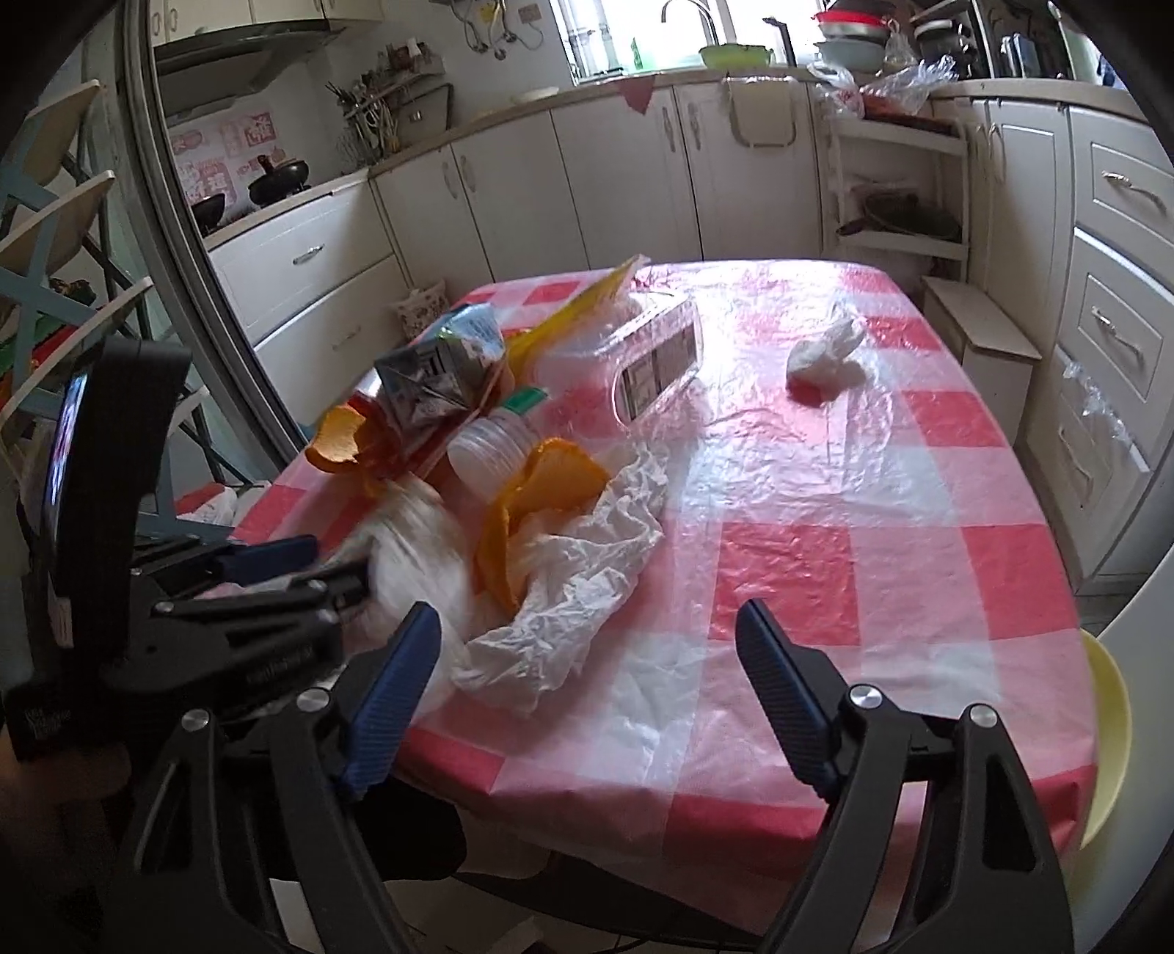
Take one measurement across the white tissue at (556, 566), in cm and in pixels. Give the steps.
True size ≈ 4.7 cm
Endpoints: (513, 542), (622, 603)
Apparent size = √((622 − 513)² + (603 − 542)²) = 125 px
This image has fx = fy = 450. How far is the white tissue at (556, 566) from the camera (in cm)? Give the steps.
Depth = focal length × true size ÷ apparent size = 450 × 4.7 ÷ 125 = 16.9 cm
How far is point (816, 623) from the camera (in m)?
0.14
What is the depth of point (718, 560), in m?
0.18
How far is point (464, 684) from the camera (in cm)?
13.8
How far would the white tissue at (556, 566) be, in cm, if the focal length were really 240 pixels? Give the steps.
Depth = focal length × true size ÷ apparent size = 240 × 4.7 ÷ 125 = 9.0 cm
